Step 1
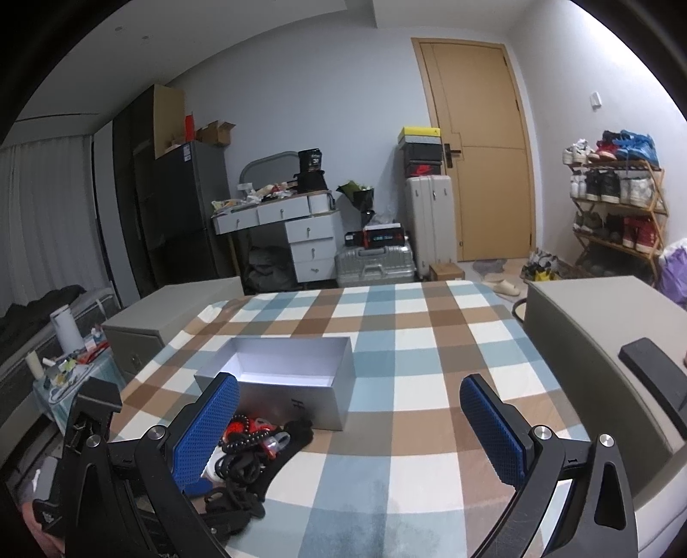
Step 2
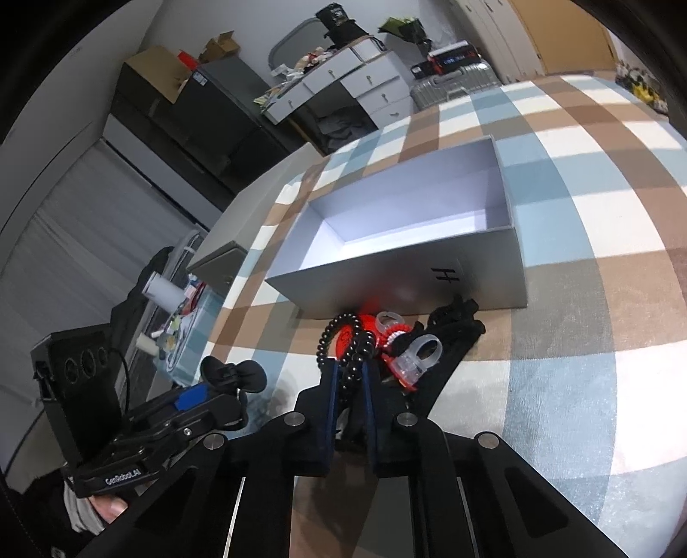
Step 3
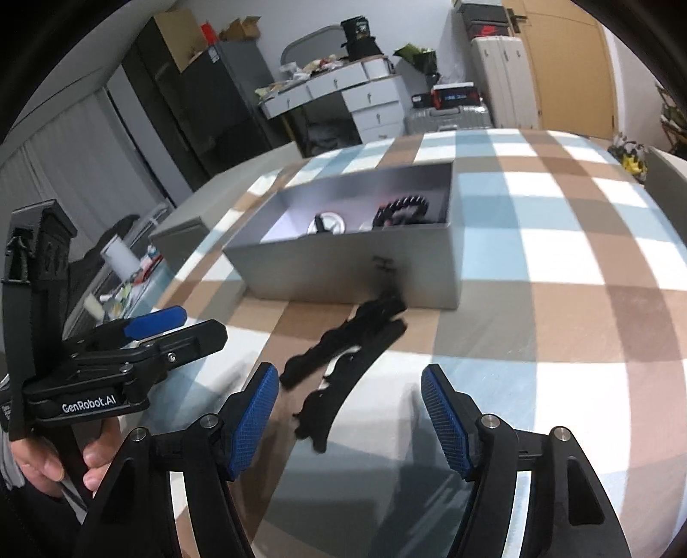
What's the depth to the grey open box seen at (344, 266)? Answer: 0.17 m
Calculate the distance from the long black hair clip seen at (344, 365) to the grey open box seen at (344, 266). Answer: 0.06 m
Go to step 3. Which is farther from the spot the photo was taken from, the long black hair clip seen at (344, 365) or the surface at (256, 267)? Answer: the surface at (256, 267)
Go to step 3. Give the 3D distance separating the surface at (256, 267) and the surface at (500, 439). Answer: 0.20 m
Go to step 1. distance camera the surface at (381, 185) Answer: 2.02 m
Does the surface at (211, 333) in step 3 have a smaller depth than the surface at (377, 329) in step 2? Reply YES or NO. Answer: YES
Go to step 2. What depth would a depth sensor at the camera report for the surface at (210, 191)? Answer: 2.38 m
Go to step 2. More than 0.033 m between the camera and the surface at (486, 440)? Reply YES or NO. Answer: YES
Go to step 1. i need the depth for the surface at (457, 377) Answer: 0.31 m
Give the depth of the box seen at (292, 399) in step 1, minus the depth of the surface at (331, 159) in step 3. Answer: -0.25 m
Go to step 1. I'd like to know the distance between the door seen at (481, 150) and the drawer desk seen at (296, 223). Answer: 1.64 m
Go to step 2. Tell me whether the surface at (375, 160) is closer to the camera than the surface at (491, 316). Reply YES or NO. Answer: NO
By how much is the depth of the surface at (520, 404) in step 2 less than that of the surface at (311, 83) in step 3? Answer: 1.15 m
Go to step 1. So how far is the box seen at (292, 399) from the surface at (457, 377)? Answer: 0.20 m
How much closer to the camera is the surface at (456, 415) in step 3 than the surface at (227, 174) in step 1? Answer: 2.03 m
